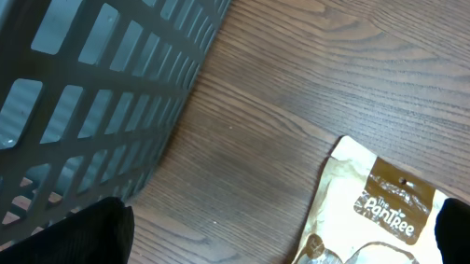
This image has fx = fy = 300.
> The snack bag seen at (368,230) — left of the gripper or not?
no
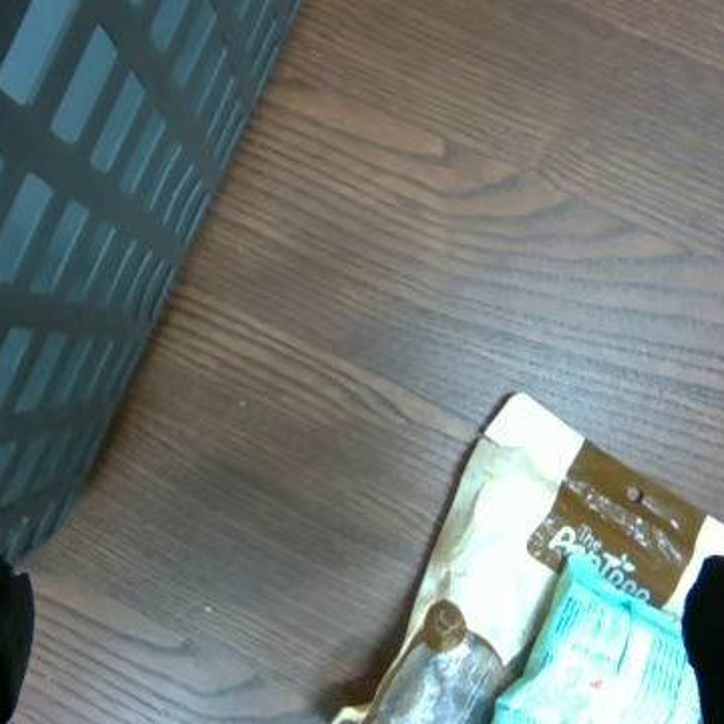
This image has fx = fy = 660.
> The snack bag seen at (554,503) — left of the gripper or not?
no
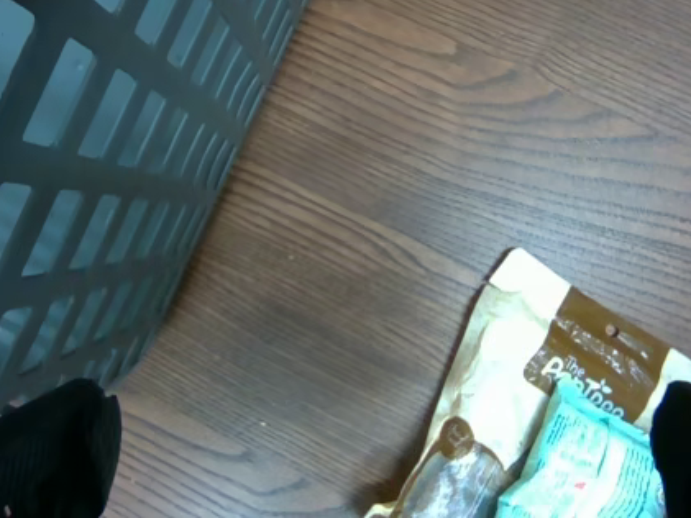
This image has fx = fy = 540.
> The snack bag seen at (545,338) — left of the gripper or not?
no
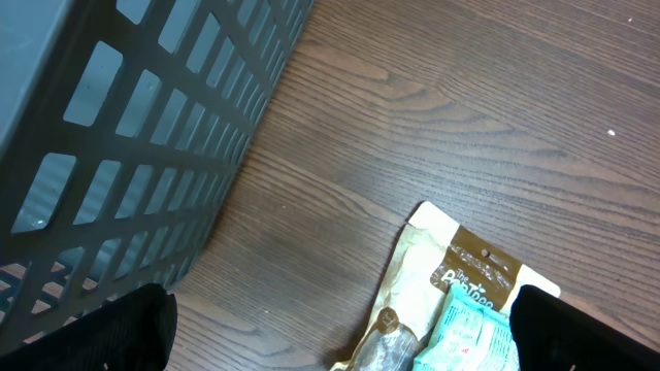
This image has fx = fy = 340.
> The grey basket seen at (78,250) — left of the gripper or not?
yes
